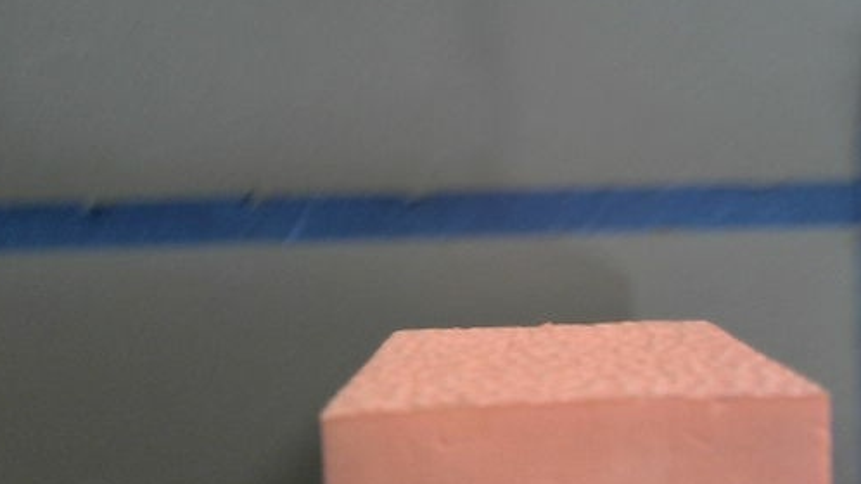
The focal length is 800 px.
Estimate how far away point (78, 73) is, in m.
0.161
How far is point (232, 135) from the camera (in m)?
0.164
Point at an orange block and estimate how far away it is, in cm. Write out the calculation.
Location: (612, 453)
Edges: (325, 454), (829, 454)
Apparent span = 829 - 325 = 504 px
Physical span ≈ 6.0 cm
Depth = focal length * physical span / apparent span = 800 * 6.0 / 504 = 9.5 cm
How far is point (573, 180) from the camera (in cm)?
16.8
